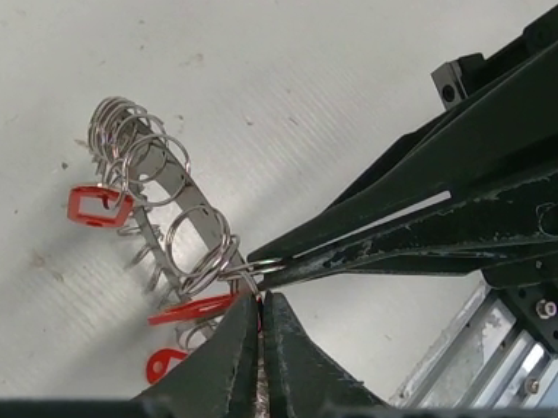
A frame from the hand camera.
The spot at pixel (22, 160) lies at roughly 11.8 inches from the camera.
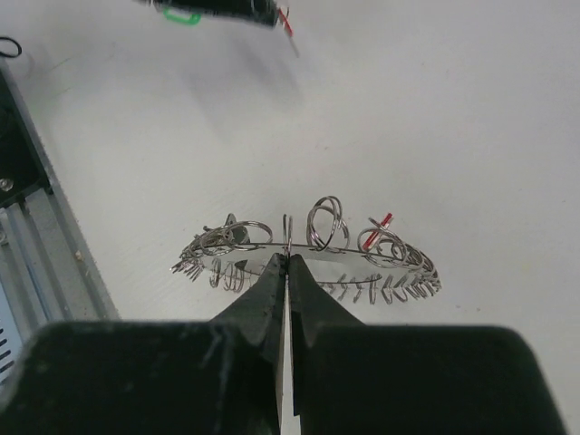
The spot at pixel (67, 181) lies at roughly 14.6 inches from the camera.
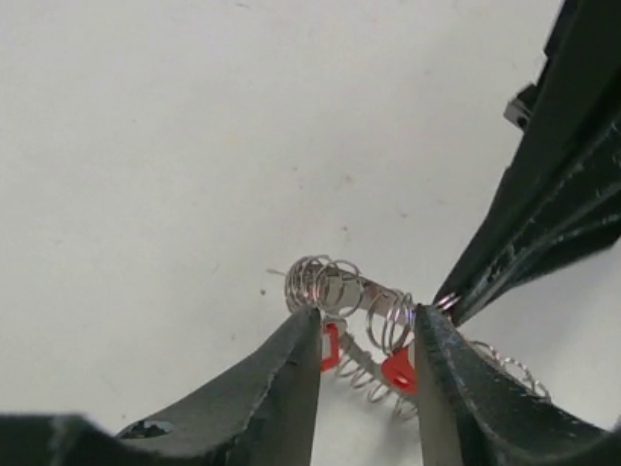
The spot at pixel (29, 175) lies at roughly 17.7 inches from the camera.
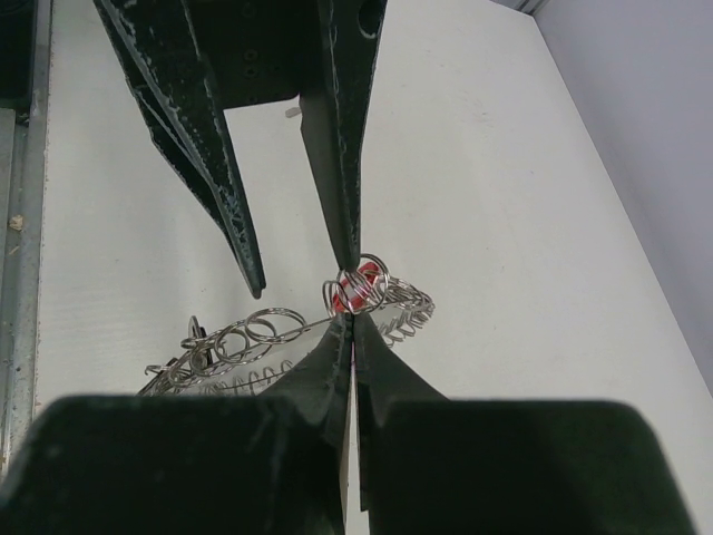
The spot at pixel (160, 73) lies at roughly 4.3 inches from the camera.
